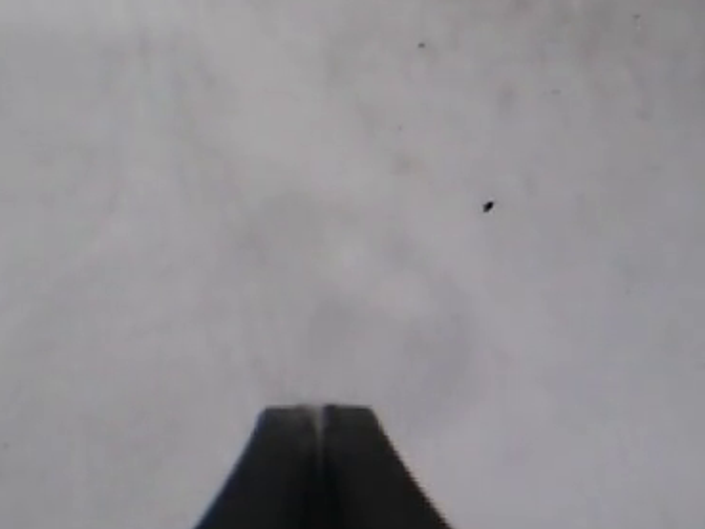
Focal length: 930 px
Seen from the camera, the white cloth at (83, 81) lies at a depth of 25.7 cm.
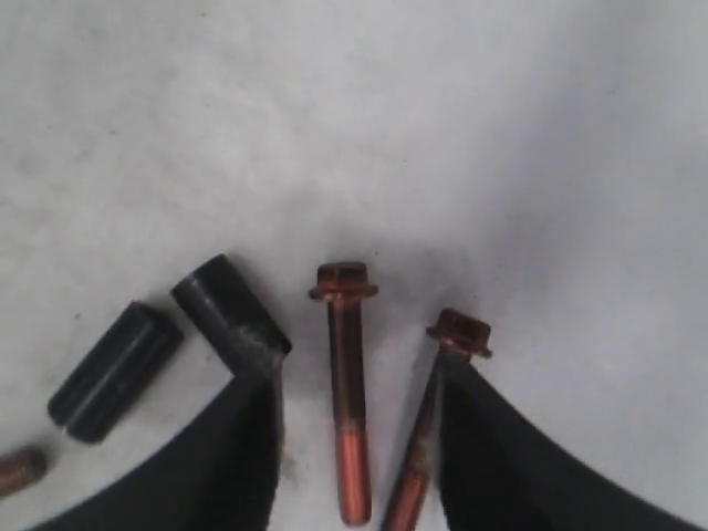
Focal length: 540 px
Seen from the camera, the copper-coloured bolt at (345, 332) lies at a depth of 15.8 cm.
